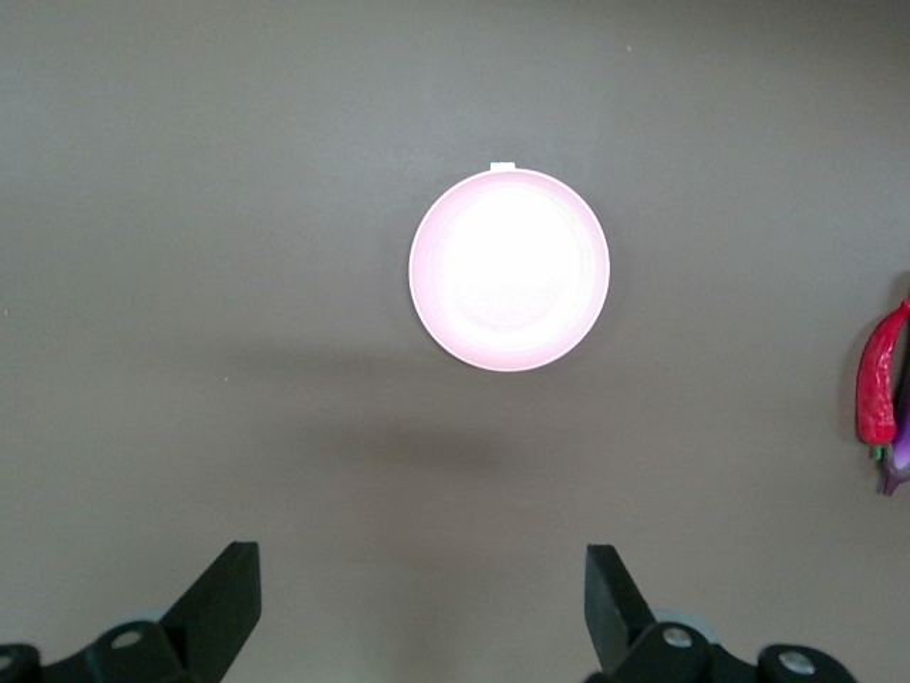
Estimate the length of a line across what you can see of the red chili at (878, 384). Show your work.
Actual size: about 14.2 cm
Opposite edges: (872, 446), (886, 318)
Apparent size = sqrt((886 - 872)^2 + (446 - 318)^2) = 129 px
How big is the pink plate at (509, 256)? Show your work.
Actual size: about 19.8 cm
Opposite edges: (509, 168), (509, 370)
Apparent size = 370 - 168 = 202 px
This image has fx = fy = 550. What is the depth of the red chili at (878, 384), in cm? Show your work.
Distance from the camera = focal length * actual size / apparent size = 550 * 14.2 / 129 = 60.5 cm
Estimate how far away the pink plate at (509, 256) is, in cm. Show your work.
Distance from the camera = focal length * actual size / apparent size = 550 * 19.8 / 202 = 53.9 cm
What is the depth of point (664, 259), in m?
0.569
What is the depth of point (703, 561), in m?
0.633
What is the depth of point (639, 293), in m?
0.575
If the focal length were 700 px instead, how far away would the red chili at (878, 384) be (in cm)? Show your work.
Distance from the camera = focal length * actual size / apparent size = 700 * 14.2 / 129 = 77.1 cm
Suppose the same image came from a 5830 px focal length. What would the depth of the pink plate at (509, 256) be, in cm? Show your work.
Distance from the camera = focal length * actual size / apparent size = 5830 * 19.8 / 202 = 571.5 cm
